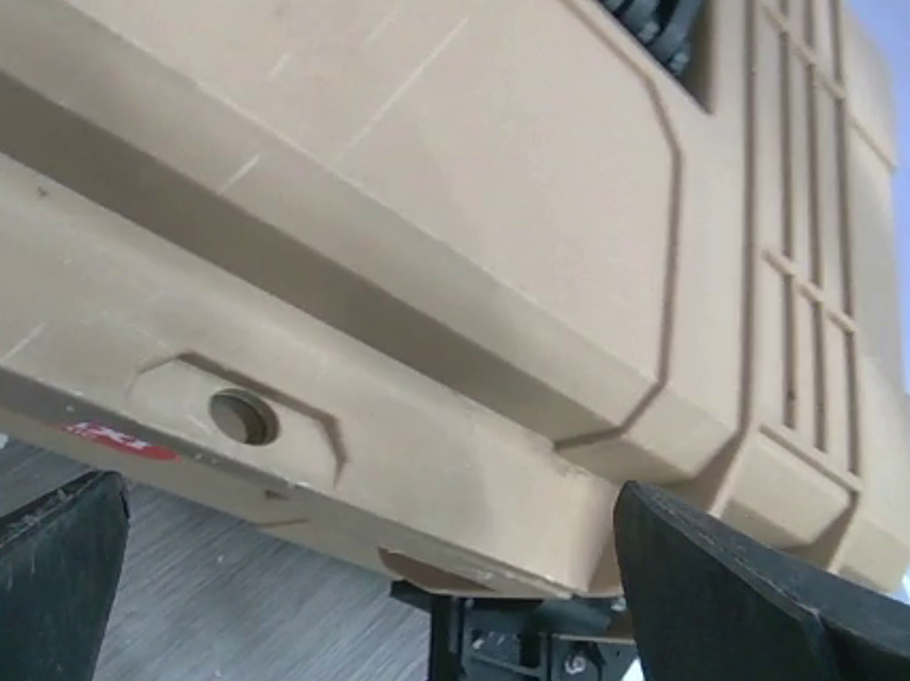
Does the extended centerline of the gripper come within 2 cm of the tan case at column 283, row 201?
nope
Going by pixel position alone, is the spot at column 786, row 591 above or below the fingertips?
below
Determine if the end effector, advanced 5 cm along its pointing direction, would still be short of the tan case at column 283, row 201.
nope
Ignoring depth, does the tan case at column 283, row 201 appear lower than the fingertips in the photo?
nope
